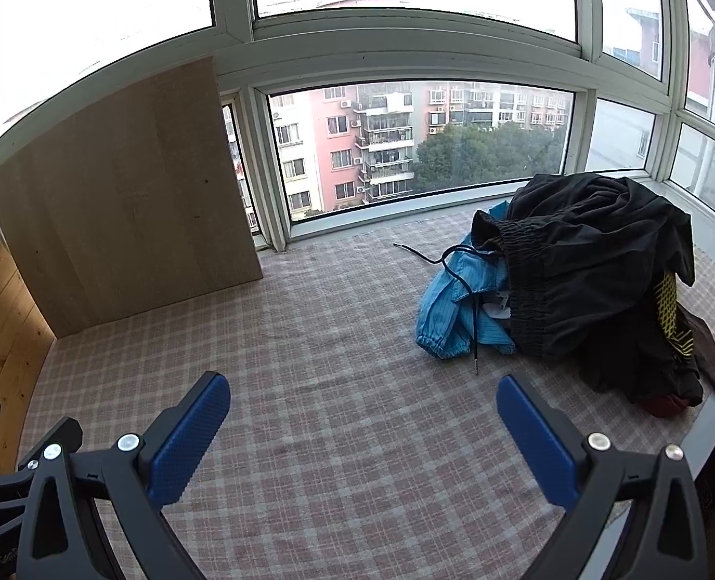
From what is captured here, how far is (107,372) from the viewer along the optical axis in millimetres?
425

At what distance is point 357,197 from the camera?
702mm

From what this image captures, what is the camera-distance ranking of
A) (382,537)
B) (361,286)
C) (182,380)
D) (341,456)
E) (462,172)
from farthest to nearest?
(462,172)
(361,286)
(182,380)
(341,456)
(382,537)

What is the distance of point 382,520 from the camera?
0.888ft

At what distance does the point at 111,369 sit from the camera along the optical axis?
1.411ft

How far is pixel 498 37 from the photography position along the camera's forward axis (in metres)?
0.482

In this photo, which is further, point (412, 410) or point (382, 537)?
point (412, 410)

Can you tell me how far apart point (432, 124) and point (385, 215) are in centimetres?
24.0

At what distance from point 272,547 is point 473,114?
87.9 cm

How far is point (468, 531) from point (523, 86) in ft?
2.976

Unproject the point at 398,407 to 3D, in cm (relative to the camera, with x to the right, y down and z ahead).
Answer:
(5.0, 14.6, 37.5)

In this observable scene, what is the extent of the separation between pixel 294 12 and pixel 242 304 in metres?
0.537

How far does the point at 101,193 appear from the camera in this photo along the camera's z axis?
0.397m

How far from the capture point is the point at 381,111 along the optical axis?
0.589m

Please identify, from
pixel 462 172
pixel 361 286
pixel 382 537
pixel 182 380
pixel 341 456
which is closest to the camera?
pixel 382 537

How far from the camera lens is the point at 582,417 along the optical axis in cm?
31.7

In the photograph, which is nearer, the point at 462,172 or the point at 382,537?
the point at 382,537

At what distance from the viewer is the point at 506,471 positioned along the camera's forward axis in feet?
0.955

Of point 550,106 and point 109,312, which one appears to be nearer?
point 109,312

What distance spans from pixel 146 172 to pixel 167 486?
20.40 inches

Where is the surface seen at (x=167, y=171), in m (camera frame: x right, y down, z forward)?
(-0.311, -0.191, 0.426)

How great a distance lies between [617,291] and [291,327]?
46.7 cm

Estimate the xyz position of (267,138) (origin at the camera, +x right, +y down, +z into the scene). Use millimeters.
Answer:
(-164, -273, 517)
